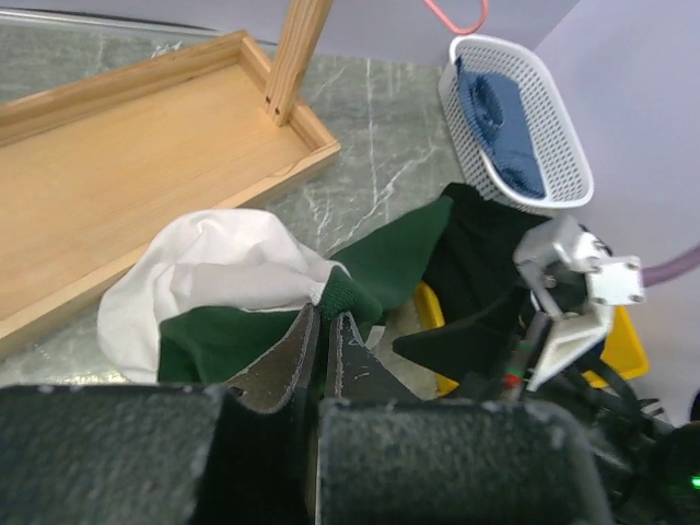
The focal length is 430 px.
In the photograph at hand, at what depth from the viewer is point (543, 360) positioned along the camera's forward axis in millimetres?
219

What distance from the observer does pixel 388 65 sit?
801 mm

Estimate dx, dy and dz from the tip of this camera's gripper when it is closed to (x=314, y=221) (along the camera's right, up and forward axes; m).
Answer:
(-0.043, 0.081, 0.472)

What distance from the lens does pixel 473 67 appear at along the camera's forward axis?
81.5 centimetres

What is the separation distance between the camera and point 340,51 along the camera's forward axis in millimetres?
764

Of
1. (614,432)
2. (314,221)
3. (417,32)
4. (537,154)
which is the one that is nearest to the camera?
(614,432)

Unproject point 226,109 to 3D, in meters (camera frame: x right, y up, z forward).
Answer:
(-0.179, 0.229, 0.629)

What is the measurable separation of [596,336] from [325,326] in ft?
0.516

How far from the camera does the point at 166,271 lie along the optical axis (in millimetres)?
462

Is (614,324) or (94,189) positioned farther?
(614,324)

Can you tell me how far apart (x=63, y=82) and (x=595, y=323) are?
66.5 centimetres

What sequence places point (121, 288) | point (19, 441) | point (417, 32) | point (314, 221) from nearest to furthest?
1. point (19, 441)
2. point (121, 288)
3. point (314, 221)
4. point (417, 32)

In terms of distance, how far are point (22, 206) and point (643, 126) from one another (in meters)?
0.912

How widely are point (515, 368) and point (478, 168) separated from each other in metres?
0.554

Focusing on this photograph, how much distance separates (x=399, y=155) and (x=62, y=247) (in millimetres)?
508

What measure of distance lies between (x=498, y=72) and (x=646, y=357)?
23.32 inches

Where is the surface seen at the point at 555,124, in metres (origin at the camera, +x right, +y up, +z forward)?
(0.397, 0.271, 0.817)

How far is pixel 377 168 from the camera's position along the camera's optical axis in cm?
70.0

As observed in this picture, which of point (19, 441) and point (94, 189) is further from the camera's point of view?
point (94, 189)

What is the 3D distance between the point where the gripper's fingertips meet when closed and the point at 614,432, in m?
0.171

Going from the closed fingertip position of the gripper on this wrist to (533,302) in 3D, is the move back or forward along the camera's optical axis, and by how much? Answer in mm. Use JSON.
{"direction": "forward", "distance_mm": 107}

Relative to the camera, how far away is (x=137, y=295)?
0.465 m

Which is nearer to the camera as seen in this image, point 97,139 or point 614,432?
point 614,432

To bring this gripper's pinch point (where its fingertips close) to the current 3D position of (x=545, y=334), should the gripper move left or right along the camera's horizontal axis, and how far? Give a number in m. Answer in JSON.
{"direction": "right", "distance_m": 0.113}

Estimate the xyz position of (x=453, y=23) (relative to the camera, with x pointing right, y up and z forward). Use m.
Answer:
(0.191, 0.441, 0.774)

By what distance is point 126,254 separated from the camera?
462 millimetres

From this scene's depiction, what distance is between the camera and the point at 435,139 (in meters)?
0.774
